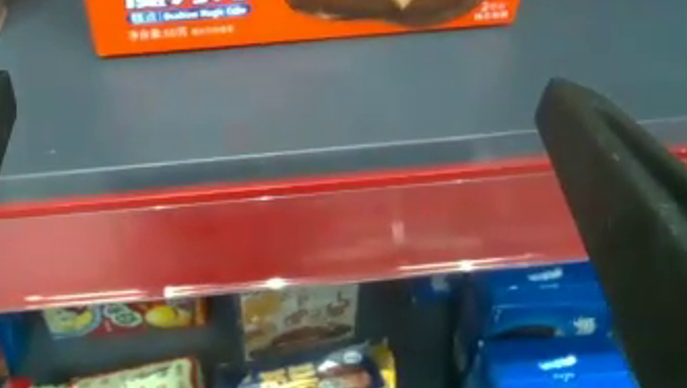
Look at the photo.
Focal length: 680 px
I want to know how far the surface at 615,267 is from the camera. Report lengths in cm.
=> 10.9 centimeters
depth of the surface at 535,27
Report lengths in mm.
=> 298 millimeters
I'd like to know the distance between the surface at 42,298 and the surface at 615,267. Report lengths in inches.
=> 7.7 inches
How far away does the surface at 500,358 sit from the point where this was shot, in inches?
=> 20.7 inches
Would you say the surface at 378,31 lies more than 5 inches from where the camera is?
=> yes
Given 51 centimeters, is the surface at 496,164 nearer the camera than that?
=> yes
